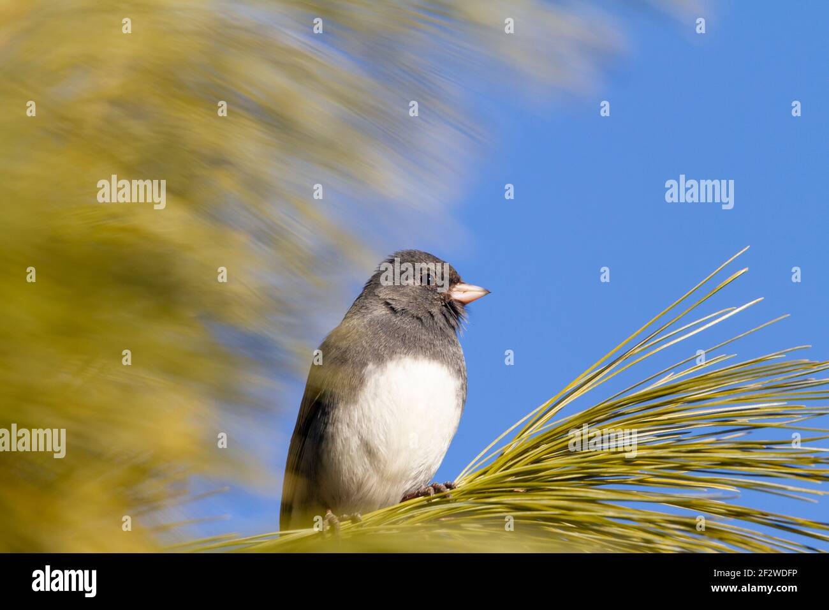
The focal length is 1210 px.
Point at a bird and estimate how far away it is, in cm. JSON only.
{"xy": [381, 397], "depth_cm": 42.1}
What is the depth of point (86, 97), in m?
0.251
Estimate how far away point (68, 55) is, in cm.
25.1
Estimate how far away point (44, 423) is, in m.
0.237
